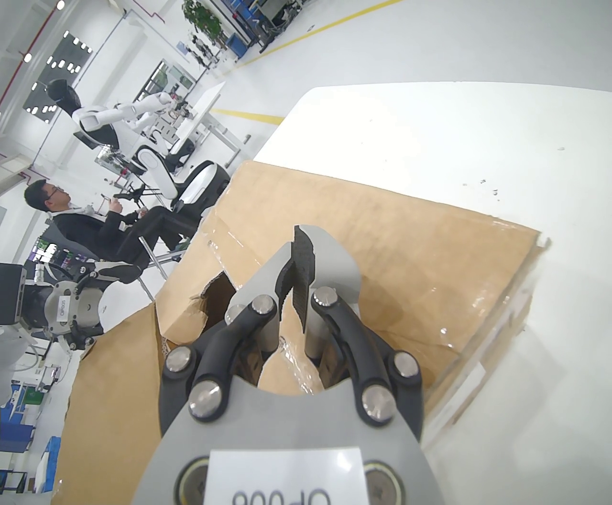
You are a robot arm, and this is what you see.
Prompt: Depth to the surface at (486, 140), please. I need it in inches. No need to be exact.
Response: 10 in

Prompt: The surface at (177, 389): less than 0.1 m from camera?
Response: Yes

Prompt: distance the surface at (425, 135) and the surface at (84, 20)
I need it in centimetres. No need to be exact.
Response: 823 cm

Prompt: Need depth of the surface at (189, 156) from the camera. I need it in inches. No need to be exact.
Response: 160 in

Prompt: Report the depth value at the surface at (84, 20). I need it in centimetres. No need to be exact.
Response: 453 cm

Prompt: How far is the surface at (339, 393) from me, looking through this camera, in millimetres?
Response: 63 mm

